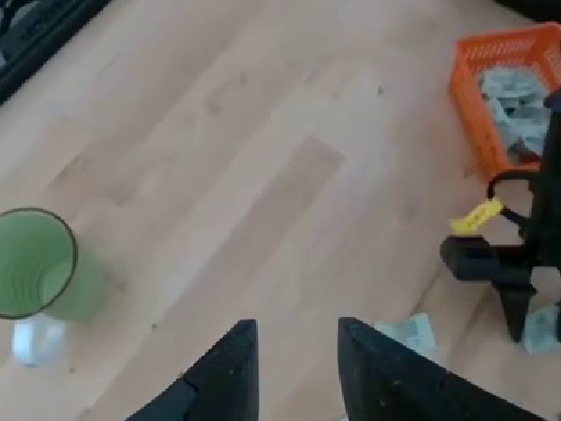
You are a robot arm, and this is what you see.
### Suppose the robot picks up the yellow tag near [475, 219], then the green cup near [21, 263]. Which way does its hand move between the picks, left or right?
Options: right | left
left

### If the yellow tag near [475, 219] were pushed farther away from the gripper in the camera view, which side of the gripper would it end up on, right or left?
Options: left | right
right

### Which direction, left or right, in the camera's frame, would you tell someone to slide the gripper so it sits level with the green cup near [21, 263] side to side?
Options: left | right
left

